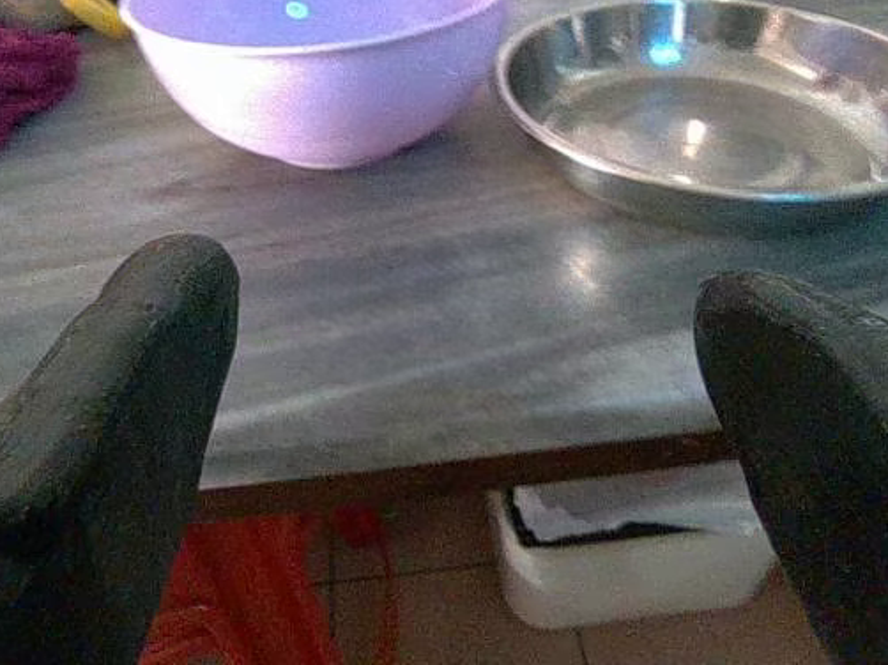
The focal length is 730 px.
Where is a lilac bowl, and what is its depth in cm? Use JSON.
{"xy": [400, 41], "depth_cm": 21.1}
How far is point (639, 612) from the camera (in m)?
0.831
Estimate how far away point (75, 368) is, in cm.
6.8
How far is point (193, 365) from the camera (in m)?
0.085
